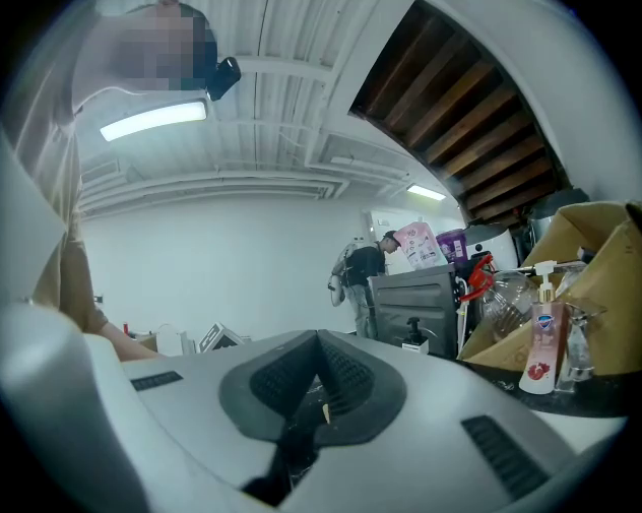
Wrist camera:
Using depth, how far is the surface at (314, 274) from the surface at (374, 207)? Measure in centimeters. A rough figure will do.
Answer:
It comes to 174 cm.
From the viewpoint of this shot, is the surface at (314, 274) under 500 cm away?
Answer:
yes
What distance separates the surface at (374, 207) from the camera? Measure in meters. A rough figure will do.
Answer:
2.80 m from the camera.
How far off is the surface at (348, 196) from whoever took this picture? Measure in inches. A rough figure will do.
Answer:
About 106 in.
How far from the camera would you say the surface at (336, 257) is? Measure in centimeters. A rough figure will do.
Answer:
Roughly 239 cm.
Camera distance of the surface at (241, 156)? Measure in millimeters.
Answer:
Maybe 1781 mm.
